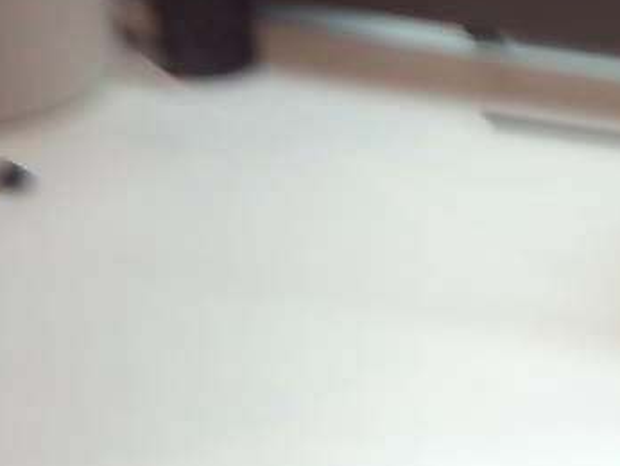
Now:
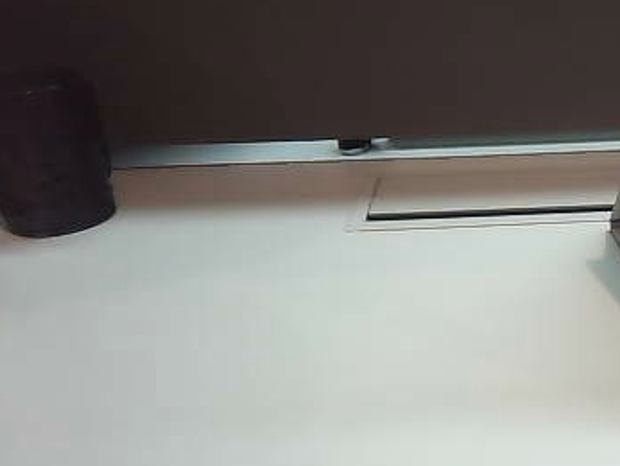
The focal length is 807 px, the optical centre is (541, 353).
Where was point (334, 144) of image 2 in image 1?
[461, 30]
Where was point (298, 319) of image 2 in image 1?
[412, 210]
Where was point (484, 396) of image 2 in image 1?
[567, 318]
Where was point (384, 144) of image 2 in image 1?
[510, 40]
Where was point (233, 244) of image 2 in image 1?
[362, 122]
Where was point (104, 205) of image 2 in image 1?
[249, 58]
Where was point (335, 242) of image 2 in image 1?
[454, 138]
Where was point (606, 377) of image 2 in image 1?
out of view
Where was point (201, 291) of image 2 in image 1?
[330, 164]
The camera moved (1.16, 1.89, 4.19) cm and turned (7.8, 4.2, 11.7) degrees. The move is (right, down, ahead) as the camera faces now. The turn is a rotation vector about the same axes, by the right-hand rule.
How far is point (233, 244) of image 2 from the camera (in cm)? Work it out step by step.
Same point in image 1: (362, 122)
Lens distortion: small
Corrected for the turn = (362, 122) rotated by (-7.8, -4.2, -11.7) degrees = (272, 279)
Parallax in x = 272 - 233 = 39 px
Pixels from centre = 272 - 541 = -269 px
Depth = (focal length * move right - pixels from centre * move ahead) / parallax = (807 * 1.16 - (-269) * 4.19) / 39 = (936.12 - (-1127.11)) / 39 = 2063.23 / 39 = 52.9 cm
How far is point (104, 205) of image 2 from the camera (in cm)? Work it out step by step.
Same point in image 1: (249, 58)
Lens distortion: small
Corrected for the turn = (249, 58) rotated by (-7.8, -4.2, -11.7) degrees = (149, 239)
Parallax in x = 149 - 104 = 45 px
Pixels from centre = 149 - 541 = -392 px
Depth = (focal length * move right - pixels from centre * move ahead) / parallax = (807 * 1.16 - (-392) * 4.19) / 45 = (936.12 - (-1642.48)) / 45 = 2578.6 / 45 = 57.3 cm
